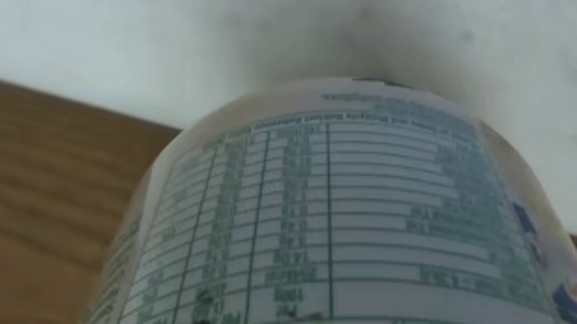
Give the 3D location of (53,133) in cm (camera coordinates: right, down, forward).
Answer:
(-8.5, -1.0, 22.8)

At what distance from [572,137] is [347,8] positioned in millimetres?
84

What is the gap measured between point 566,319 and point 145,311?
44mm

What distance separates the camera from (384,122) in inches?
3.20

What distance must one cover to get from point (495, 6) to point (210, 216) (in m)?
0.111

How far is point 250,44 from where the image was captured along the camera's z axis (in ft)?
0.605

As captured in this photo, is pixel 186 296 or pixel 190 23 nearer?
pixel 186 296

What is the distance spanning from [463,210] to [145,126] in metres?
0.183

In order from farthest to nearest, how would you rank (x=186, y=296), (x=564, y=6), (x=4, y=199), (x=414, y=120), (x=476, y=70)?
(x=4, y=199) → (x=476, y=70) → (x=564, y=6) → (x=414, y=120) → (x=186, y=296)

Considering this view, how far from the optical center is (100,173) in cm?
22.3

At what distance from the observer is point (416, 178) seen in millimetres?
73

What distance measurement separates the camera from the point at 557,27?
0.153 metres

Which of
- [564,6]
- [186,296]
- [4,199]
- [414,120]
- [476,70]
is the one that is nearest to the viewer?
[186,296]

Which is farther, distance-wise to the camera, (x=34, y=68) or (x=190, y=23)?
(x=34, y=68)

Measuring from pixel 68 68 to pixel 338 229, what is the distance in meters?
0.175

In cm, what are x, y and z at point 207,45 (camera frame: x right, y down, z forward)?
(-2.5, -3.6, 19.0)

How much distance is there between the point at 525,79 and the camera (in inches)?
6.72

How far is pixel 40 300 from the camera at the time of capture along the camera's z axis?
7.74 inches

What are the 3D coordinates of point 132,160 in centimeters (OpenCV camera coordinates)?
(-5.7, -0.1, 22.8)

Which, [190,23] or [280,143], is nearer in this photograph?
[280,143]

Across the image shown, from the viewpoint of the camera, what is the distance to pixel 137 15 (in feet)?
0.609

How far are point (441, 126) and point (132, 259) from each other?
45mm

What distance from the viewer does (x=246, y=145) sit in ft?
0.267
